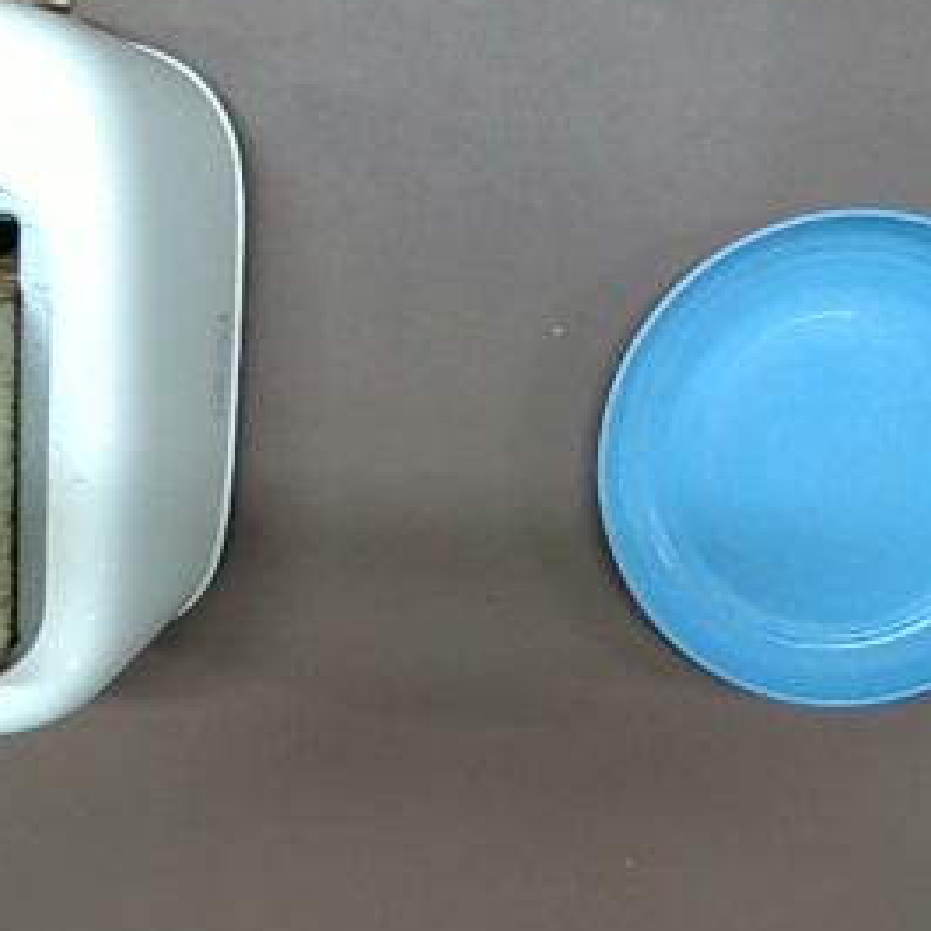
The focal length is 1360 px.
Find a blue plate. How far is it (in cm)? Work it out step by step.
Position in the image: (848, 470)
Edge pixels: (850, 211), (850, 701)
Span in the image = 701 - 211 = 490 px
Real span ≈ 19.7 cm
Depth = focal length × real span / span in the image = 1360 × 19.7 / 490 = 54.7 cm
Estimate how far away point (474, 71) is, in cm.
52.7
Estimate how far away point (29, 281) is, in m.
0.388
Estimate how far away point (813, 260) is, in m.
0.532
